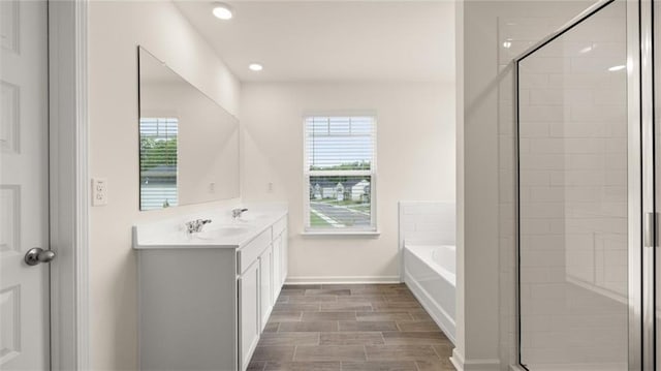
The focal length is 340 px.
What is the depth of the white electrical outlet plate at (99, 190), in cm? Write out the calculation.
Opposite edges: (98, 178), (98, 206)
Actual size ~ 13.5 cm
Apparent size = 206 - 178 = 28 px
Depth = focal length * actual size / apparent size = 340 * 13.5 / 28 = 163.9 cm
